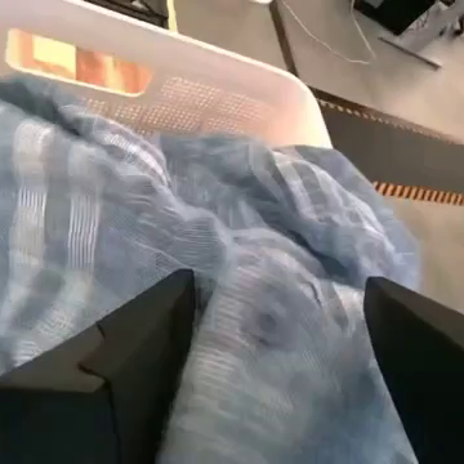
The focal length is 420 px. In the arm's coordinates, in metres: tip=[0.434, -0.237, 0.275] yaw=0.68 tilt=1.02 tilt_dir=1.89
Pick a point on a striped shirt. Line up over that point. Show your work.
Striped shirt: at (264, 337)
Where the gripper would land: (275, 304)
Gap right in the image ≈ -0.003 m
Gap up in the image ≈ -0.009 m
Image right, in the arm's axes = (cos(yaw), sin(yaw)) = (cos(0.68), sin(0.68)) = (0.778, 0.629)
Image up, in the arm's axes = (-sin(yaw), cos(yaw)) = (-0.629, 0.778)
Move = gap right * image right + gap up * image up = -0.003 * (0.778, 0.629) + (-0.009) * (-0.629, 0.778) = (0.003, -0.009) m
Goal = tip + move = (0.434, -0.237) + (0.003, -0.009) = (0.437, -0.246) m
Distance to move = sqrt(0.003^2 + (-0.009)^2) = 0.009 m
Lined up before the move (within 0.02 m)? 0.009 < 0.02, so yes
